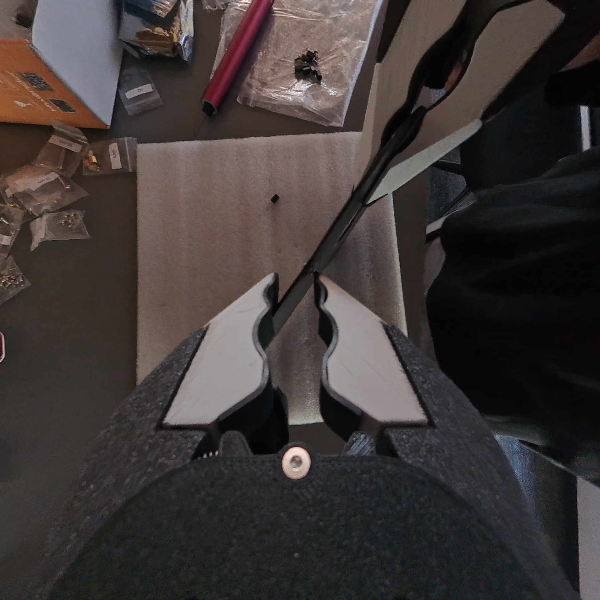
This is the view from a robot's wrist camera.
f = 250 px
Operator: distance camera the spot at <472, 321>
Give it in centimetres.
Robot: ~23.2 cm
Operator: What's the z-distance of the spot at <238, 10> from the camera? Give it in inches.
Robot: ~11.9 in
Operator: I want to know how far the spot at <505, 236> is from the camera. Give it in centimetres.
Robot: ~22.4 cm
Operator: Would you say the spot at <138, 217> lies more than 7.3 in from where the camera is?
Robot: Yes
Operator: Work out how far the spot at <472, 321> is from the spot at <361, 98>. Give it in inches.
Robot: ~10.9 in
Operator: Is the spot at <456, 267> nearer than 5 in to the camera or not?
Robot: No
